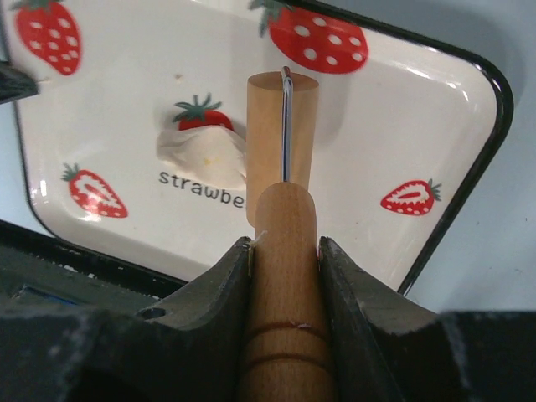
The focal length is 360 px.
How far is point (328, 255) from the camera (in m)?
0.118
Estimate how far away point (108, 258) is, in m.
0.376
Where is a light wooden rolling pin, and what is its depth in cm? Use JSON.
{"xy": [286, 359], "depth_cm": 9.3}
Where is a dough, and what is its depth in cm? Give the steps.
Position in the image: (203, 151)
Edge pixels: (200, 183), (201, 128)
Apparent size = √((201 − 200)² + (183 − 128)²) = 55 px
Real size ≈ 4.6 cm
Depth = focal length × real size / apparent size = 360 × 4.6 / 55 = 30.1 cm
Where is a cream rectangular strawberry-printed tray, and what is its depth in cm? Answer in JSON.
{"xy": [124, 59], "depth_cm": 26.6}
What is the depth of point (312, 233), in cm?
13.7
